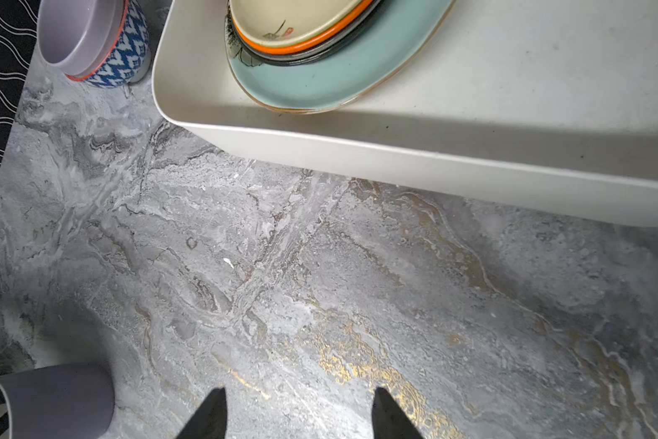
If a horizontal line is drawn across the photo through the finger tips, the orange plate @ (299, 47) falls above it.
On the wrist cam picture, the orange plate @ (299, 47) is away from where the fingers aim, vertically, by 0.114 metres up.
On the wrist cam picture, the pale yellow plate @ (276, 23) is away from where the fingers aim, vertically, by 0.133 metres up.
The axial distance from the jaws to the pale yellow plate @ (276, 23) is 0.212 metres.
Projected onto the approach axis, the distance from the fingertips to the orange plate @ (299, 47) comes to 0.177 metres.
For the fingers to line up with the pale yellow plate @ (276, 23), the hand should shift 0.013 metres to the left.
